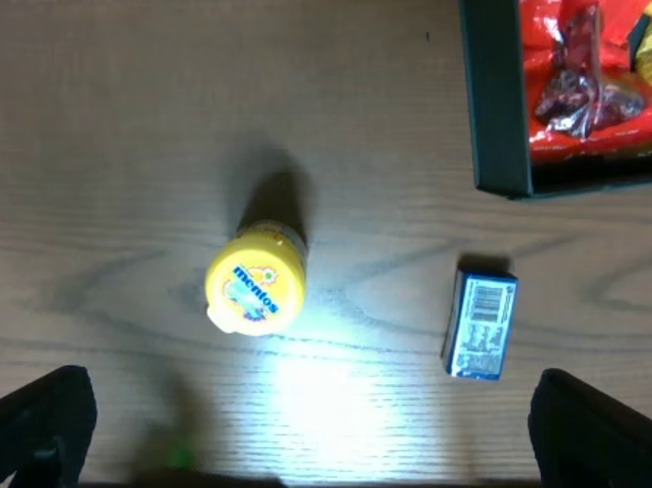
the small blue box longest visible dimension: 0.08 meters.
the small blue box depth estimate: 0.33 meters.
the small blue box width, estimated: 0.04 meters.
